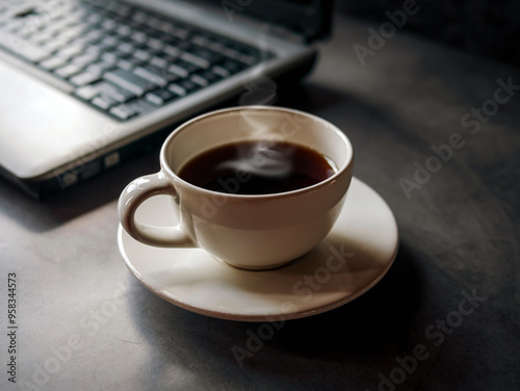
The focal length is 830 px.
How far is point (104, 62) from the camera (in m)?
0.609
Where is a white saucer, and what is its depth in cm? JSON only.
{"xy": [278, 286], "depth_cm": 42.1}
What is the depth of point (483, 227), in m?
0.496
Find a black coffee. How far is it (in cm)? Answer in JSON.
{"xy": [256, 168], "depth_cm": 47.2}
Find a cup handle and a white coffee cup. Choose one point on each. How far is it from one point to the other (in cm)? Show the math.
Cup handle: at (147, 230), depth ≈ 42.7 cm
White coffee cup: at (243, 214), depth ≈ 40.3 cm
Offset in the image plane ≈ 5.1 cm
Depth offset = 42.7 - 40.3 = 2.4 cm
Total distance = √(offset in the image plane² + depth offset²) = √(5.1² + 2.4²) = 5.6 cm
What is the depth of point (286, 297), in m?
0.410
